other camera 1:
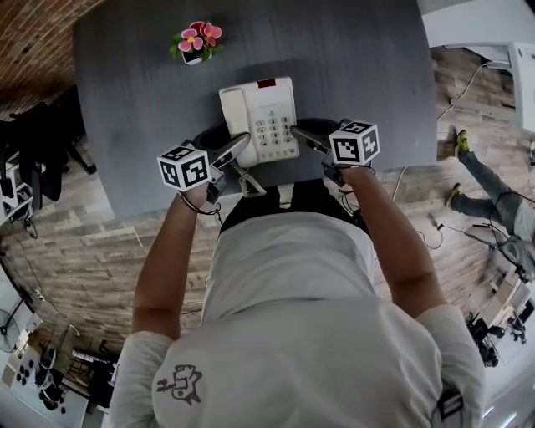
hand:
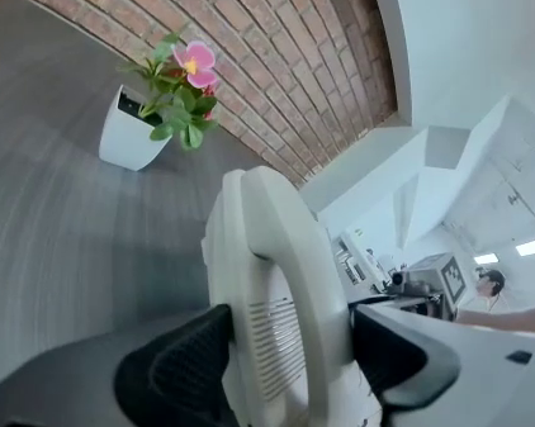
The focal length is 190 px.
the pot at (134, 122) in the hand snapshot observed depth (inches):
6
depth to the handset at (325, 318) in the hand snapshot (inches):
4
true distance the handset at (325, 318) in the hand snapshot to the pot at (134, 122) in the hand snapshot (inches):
9
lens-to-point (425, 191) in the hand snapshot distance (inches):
58
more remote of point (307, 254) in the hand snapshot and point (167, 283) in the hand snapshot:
point (167, 283) in the hand snapshot
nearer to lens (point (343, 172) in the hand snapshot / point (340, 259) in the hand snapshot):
point (343, 172) in the hand snapshot
